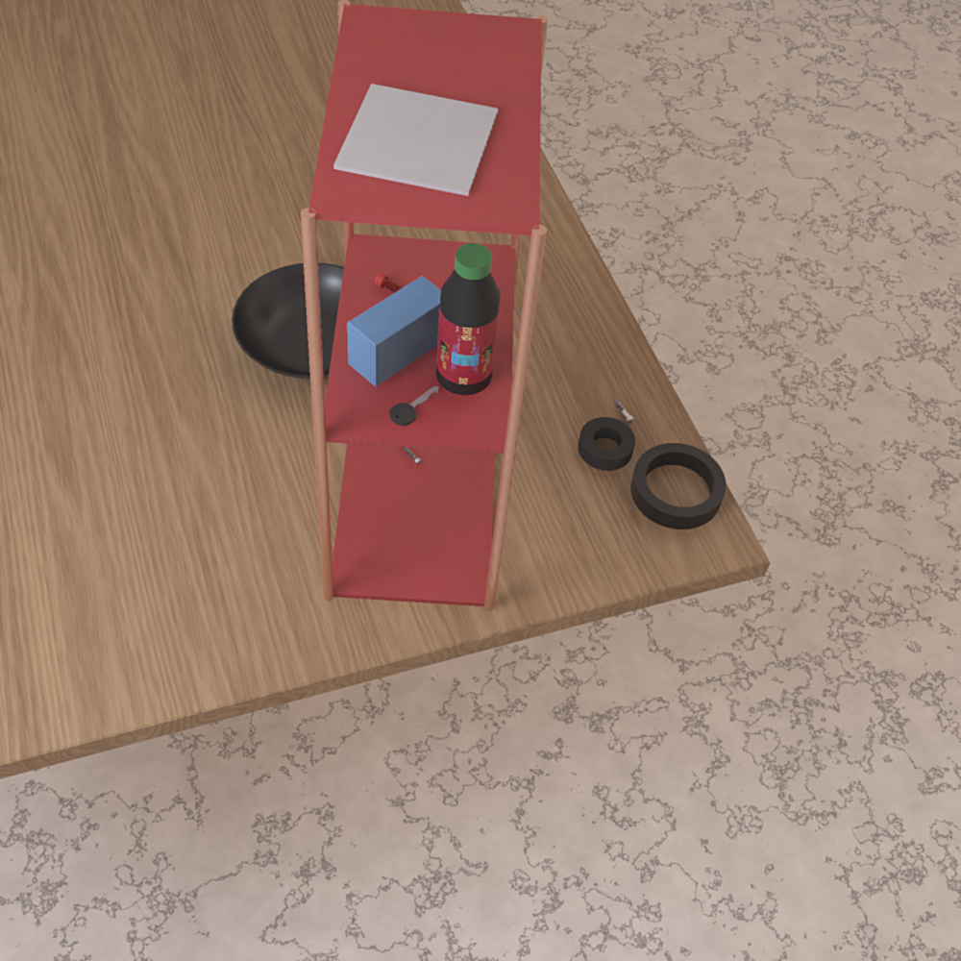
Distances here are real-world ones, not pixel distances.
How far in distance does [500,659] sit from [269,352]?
0.967m

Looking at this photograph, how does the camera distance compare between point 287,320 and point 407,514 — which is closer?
point 407,514

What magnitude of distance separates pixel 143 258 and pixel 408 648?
2.107 ft

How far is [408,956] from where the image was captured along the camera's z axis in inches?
78.84

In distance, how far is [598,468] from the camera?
1.463 meters

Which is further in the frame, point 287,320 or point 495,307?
point 287,320

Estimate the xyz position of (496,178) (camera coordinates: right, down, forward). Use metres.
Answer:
(0.012, -0.224, 0.966)

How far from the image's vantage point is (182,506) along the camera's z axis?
1.397 meters

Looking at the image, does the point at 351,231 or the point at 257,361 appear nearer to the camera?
the point at 351,231

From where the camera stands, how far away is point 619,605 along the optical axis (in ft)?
4.488

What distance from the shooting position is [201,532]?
137.8 centimetres

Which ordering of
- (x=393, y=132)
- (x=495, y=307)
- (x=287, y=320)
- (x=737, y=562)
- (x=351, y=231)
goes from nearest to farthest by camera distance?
(x=393, y=132) → (x=495, y=307) → (x=351, y=231) → (x=737, y=562) → (x=287, y=320)

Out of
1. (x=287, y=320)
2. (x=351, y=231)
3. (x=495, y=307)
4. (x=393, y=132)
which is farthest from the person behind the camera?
(x=287, y=320)

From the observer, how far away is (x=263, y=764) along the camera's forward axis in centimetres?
217.7

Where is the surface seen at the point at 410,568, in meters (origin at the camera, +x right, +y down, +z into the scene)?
(-0.073, 0.092, 1.361)

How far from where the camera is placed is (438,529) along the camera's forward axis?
54.86 inches

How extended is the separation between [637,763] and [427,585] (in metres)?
1.002

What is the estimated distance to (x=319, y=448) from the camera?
113.7 cm

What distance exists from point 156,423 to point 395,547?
318 millimetres

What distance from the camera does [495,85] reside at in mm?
1034

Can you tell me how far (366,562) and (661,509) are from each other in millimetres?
322

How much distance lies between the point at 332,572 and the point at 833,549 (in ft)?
4.711

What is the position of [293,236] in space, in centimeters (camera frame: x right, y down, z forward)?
(-23.8, -31.0, 165.9)
